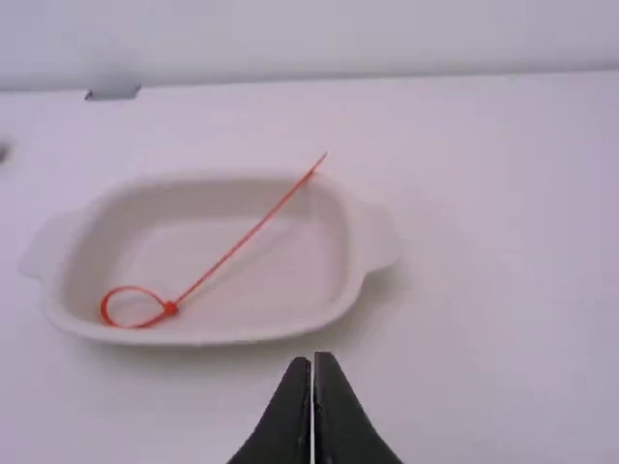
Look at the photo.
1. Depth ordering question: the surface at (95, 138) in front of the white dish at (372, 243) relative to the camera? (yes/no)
no
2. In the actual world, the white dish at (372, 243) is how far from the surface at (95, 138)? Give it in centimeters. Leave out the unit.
34
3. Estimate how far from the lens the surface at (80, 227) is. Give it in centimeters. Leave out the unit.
26
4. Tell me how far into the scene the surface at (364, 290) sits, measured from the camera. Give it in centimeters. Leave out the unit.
27
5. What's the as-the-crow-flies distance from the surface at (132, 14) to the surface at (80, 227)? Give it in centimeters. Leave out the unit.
34
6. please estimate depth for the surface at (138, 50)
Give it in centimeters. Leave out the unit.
49
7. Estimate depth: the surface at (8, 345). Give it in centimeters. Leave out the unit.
24
